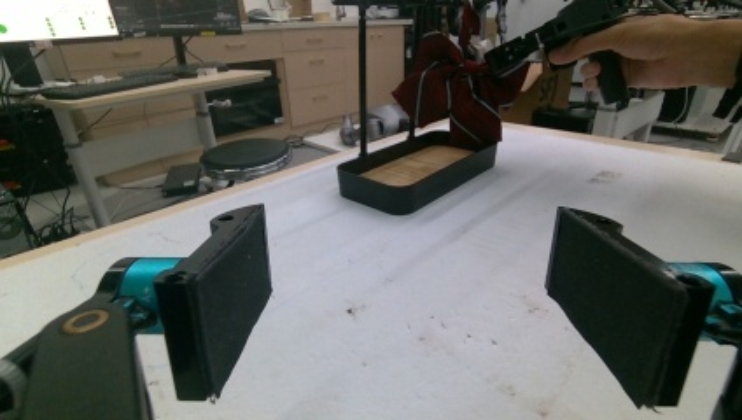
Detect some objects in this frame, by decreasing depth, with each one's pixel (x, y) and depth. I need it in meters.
- wooden drawer cabinet: [307, 105], 2.919 m
- wooden drawer cabinet: [305, 69], 2.821 m
- wooden drawer cabinet: [310, 39], 2.774 m
- wooden drawer cabinet: [252, 46], 2.495 m
- wooden drawer cabinet: [128, 53], 2.059 m
- wooden drawer cabinet: [126, 114], 1.828 m
- black keyboard: [188, 67], 1.642 m
- wooden desk: [90, 161], 1.537 m
- black round stool: [249, 158], 1.270 m
- black keyboard: [76, 91], 1.167 m
- black rack stand: [354, 182], 0.384 m
- wooden desk: [443, 310], 0.242 m

